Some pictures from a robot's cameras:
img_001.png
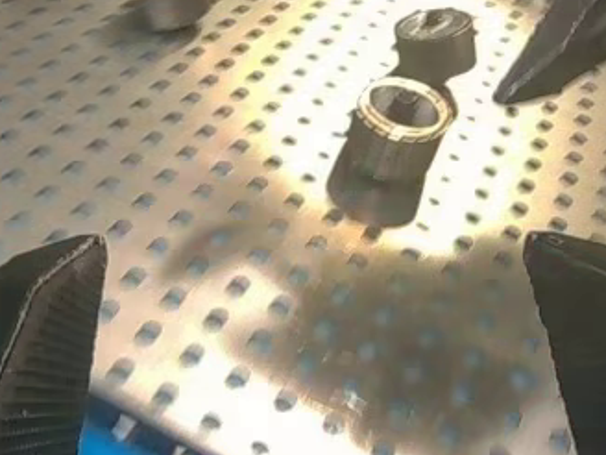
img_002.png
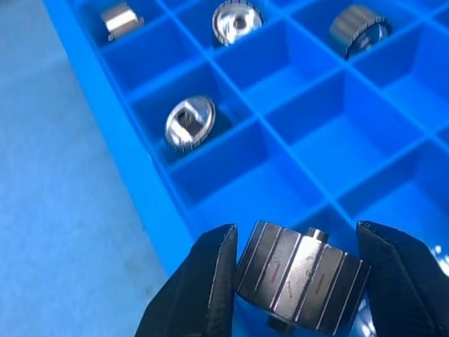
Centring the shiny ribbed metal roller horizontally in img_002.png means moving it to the left.
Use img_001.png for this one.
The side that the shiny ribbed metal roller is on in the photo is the right.
